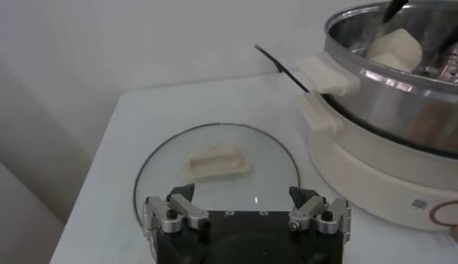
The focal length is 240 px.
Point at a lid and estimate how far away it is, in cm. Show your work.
Position in the image: (227, 158)
Endpoints: (138, 174), (294, 164)
Apparent size = √((294 − 138)² + (174 − 164)²) = 156 px
Real size ≈ 28.2 cm
Depth = focal length × real size / apparent size = 240 × 28.2 / 156 = 43.4 cm
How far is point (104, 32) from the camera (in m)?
0.53
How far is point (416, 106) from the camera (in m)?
0.23
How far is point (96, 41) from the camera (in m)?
0.54
